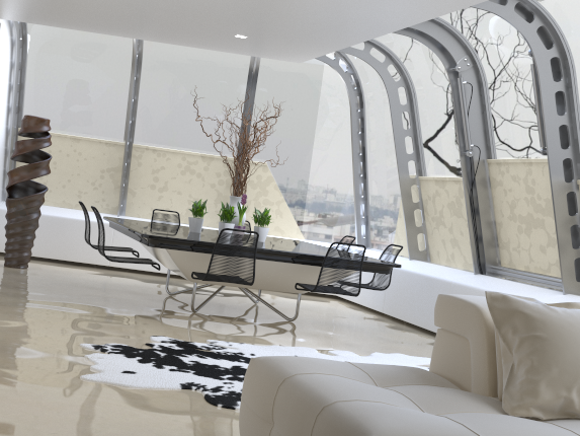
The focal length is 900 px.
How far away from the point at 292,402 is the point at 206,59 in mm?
8878

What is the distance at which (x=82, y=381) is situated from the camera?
5.22m

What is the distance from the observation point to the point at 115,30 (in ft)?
33.8

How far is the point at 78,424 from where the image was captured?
170 inches

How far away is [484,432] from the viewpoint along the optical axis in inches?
123

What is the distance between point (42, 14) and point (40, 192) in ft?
6.95

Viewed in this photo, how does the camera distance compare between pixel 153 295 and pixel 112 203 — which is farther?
pixel 112 203

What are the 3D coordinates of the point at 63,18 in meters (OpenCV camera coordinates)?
(-2.53, -2.22, 9.98)

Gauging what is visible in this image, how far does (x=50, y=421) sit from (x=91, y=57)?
8336 mm

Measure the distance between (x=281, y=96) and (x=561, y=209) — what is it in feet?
17.0

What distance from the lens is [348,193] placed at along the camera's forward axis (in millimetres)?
12593

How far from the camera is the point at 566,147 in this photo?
796 cm

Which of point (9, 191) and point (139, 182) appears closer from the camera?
point (9, 191)

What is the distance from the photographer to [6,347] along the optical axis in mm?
5916

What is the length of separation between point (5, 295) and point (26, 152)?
2770 millimetres

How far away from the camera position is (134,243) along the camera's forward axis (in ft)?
39.5

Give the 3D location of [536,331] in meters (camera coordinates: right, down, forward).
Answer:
(1.00, 0.46, 3.65)

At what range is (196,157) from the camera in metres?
12.3

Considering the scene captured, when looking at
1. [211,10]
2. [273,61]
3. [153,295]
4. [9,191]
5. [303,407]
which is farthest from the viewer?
[273,61]

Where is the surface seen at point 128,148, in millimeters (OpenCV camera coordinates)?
(-2203, -945, 12197)

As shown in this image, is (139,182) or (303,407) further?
(139,182)

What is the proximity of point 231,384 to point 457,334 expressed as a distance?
6.21 ft

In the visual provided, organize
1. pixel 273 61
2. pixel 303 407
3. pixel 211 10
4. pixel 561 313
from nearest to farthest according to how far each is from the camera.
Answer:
pixel 303 407, pixel 561 313, pixel 211 10, pixel 273 61
